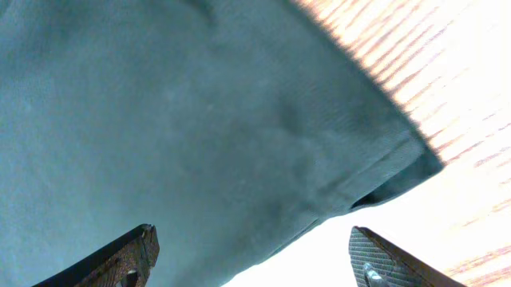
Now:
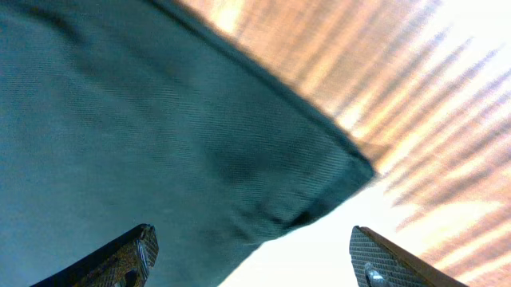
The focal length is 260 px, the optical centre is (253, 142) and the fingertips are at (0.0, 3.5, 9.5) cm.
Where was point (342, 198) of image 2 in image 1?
[406, 185]
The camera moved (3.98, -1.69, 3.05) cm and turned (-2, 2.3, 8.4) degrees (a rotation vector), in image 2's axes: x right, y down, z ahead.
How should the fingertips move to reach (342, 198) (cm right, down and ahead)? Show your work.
Match in image 1: (406, 185)
Lens distortion: small
Corrected for the turn = (406, 185) rotated by (2, -2.3, -8.4) degrees = (396, 153)
Shift in x = 396 - 342 = 54 px
Pixels from centre = 396 - 253 = 143 px
Depth = (focal length × move right - pixels from centre × move ahead) / shift = (260 × 3.98 - 143 × 3.05) / 54 = (1034.8 - 436.15) / 54 = 598.65 / 54 = 11.1 cm
Right of the camera = (x - centre x) × depth / focal length = (342 - 253) × 11.1 / 260 = 3.8 cm
Down from the camera = (y - centre y) × depth / focal length = (198 - 142) × 11.1 / 260 = 2.4 cm
From the fingertips = (right, down, depth) - fingertips = (3.8, 2.4, 11.1) - (0.0, 3.5, 9.5) = (3.8, -1.1, 1.6) cm
Between the fingers? no
